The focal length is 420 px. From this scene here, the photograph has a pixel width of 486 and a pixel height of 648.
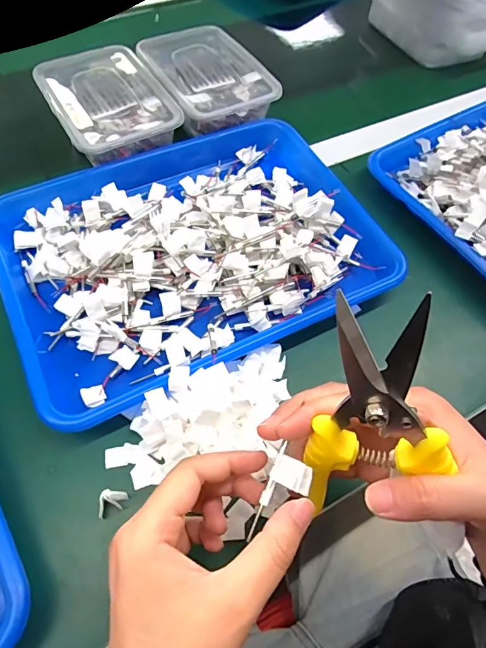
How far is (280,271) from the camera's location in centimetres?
36.8

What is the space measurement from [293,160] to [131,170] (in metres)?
0.179

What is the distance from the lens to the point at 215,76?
1.554ft

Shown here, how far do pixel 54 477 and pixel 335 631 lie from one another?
0.310m

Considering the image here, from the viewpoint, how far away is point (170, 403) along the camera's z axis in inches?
12.18

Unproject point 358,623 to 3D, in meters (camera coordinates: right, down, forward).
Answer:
(0.114, 0.294, 0.413)

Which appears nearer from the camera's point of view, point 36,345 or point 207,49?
point 36,345

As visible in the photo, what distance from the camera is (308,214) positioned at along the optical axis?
0.387 metres

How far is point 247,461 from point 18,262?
0.294 metres

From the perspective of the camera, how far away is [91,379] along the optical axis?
0.337 meters

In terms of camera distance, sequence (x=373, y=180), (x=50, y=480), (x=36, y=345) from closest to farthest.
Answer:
(x=50, y=480) < (x=36, y=345) < (x=373, y=180)

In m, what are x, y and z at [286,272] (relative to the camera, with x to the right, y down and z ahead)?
(0.038, -0.045, 0.368)

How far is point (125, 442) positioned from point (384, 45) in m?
0.699

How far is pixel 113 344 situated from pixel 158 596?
8.25 inches

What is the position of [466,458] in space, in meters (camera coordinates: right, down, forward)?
(0.110, 0.067, 0.207)

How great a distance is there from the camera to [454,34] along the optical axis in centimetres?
55.9

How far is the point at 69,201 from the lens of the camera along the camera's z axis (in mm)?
425

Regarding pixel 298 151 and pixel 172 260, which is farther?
pixel 298 151

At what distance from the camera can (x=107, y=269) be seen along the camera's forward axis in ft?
1.172

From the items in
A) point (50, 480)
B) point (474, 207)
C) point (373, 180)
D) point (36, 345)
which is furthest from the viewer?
point (373, 180)

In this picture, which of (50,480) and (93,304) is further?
(93,304)

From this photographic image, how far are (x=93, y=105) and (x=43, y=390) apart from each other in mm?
309

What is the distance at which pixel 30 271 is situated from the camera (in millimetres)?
374
